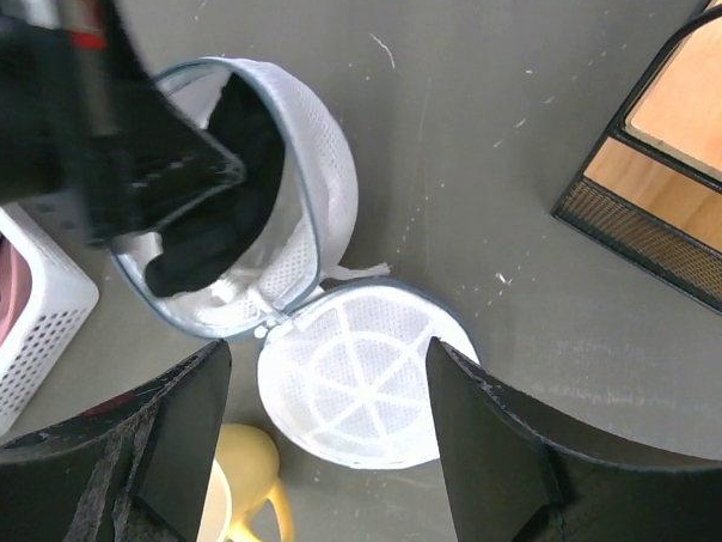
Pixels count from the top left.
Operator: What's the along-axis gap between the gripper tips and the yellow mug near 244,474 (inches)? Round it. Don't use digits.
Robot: one inch
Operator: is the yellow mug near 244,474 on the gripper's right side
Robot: no
